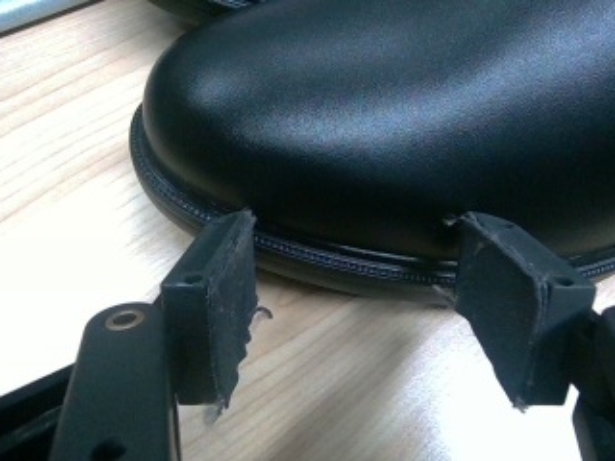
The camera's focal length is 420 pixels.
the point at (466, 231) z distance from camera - 8.9 cm
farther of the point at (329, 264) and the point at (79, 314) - the point at (79, 314)
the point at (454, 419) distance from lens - 11.2 cm
